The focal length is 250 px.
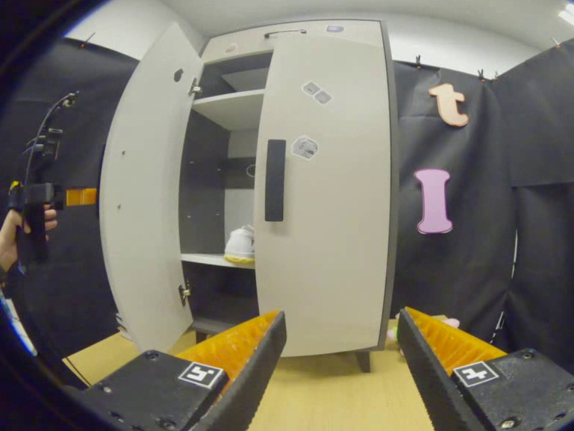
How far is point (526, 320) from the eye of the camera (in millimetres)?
546

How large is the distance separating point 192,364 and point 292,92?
0.46 meters

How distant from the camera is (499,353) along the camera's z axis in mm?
55

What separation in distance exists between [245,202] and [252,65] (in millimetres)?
503

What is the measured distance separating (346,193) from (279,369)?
0.51 meters

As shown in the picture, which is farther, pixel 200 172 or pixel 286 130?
pixel 200 172

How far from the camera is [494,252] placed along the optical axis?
763 mm

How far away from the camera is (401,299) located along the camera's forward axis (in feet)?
2.94

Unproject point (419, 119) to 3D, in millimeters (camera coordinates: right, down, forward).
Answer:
(575, -508, 885)

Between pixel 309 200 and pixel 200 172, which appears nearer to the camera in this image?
pixel 309 200

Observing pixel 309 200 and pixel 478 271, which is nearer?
pixel 309 200

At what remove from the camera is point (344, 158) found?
1.334 feet

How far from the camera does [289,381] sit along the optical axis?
43.7 centimetres

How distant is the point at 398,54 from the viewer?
2.991 ft

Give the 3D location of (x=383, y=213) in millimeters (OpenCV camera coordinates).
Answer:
(173, -5, 408)

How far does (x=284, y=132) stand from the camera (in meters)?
0.40

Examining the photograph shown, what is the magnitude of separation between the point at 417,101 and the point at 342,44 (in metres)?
0.73
